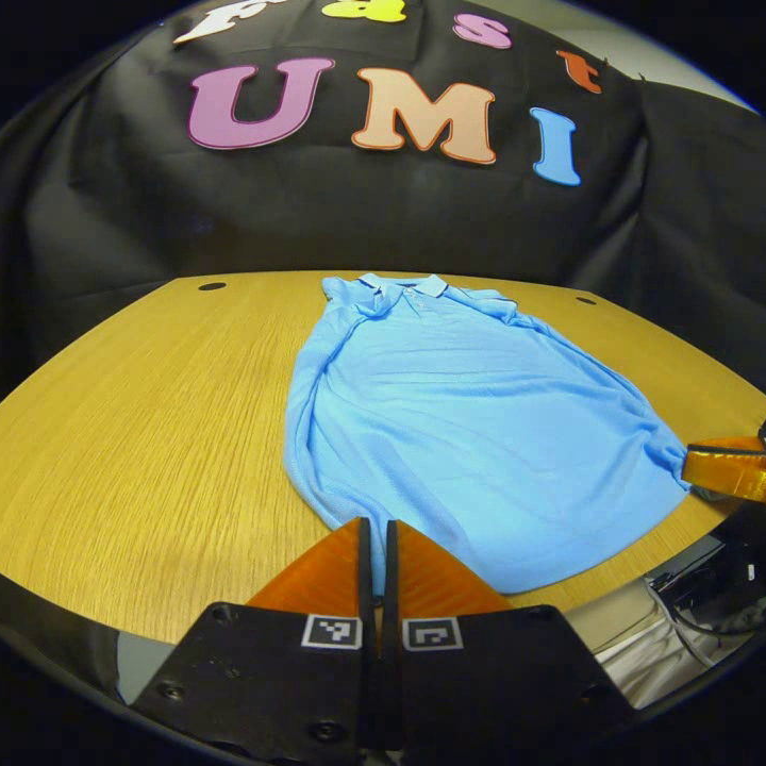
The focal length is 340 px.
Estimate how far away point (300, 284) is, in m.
0.561
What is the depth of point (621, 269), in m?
0.679
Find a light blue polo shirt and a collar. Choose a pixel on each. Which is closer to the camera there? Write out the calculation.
Light blue polo shirt: at (467, 432), depth ≈ 22.6 cm
Collar: at (430, 285), depth ≈ 54.2 cm
Compare the depths: 22.6 < 54.2
Closer to the camera: light blue polo shirt
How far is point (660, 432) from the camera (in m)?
0.216
